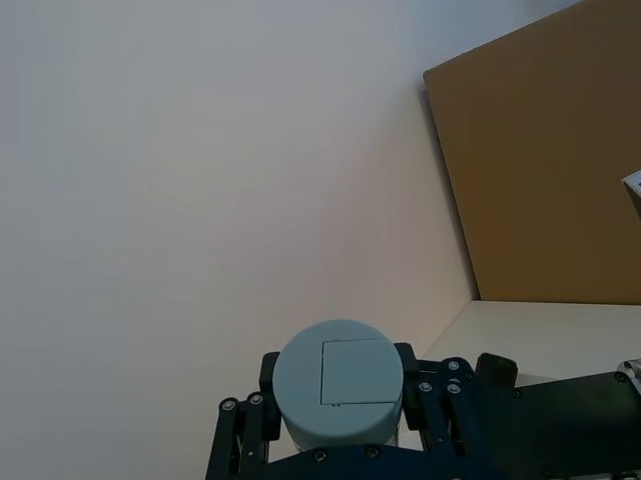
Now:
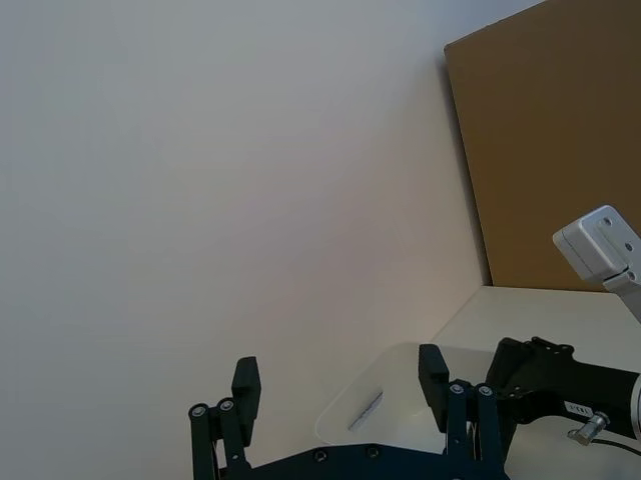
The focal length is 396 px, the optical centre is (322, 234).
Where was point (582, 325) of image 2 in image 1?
[568, 337]
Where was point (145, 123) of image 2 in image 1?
[138, 161]
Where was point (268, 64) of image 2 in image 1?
[255, 99]
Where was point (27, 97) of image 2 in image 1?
[25, 143]
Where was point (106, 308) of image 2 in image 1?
[104, 343]
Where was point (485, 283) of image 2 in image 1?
[473, 298]
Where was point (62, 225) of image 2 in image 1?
[60, 264]
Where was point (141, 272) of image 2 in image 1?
[137, 305]
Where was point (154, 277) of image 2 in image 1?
[150, 310]
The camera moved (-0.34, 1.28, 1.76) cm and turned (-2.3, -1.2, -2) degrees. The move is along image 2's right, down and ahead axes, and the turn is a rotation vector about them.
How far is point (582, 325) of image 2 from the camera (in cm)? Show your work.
Same point in image 1: (568, 337)
Lens distortion: small
Without the rotation = (568, 337) rotated by (2.3, 1.2, 2) degrees = (574, 330)
Disparity in x = 574 - 582 = -8 px, too small to triangulate
Estimated depth ≈ 65.6 cm
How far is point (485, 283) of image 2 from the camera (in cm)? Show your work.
Same point in image 1: (473, 298)
Lens distortion: small
Without the rotation = (473, 298) rotated by (2.3, 1.2, 2) degrees = (480, 288)
Disparity in x = 480 - 485 = -5 px, too small to triangulate
Estimated depth ≈ 89.5 cm
